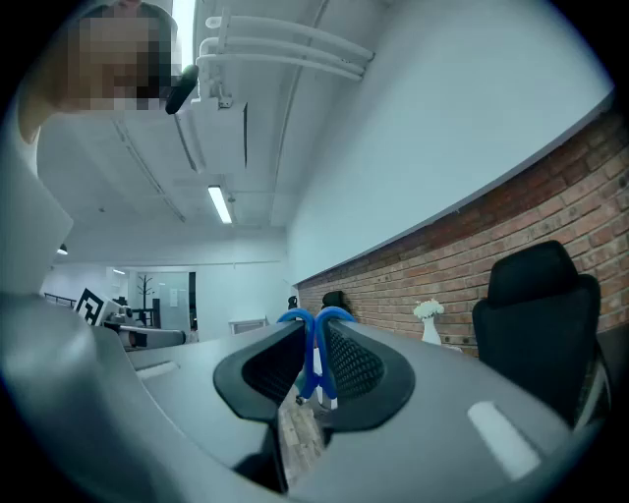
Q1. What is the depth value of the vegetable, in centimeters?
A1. no vegetable in this image

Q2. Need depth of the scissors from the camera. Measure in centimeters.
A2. 10 cm

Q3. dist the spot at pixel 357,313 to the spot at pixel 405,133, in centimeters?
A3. 151 cm

